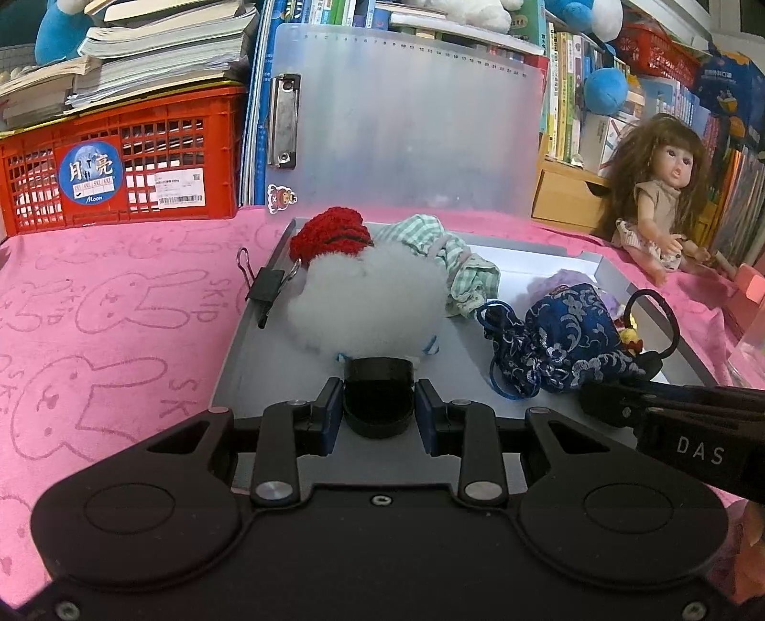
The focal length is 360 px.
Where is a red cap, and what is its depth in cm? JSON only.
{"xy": [331, 233], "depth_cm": 24.0}
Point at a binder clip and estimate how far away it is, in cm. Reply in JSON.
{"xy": [266, 286], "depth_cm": 19.5}
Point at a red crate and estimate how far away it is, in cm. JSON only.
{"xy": [119, 162], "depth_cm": 29.8}
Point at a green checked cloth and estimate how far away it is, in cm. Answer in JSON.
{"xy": [444, 249], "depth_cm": 23.9}
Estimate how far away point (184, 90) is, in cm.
26.4
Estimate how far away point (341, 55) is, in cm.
30.2
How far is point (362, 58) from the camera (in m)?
0.308
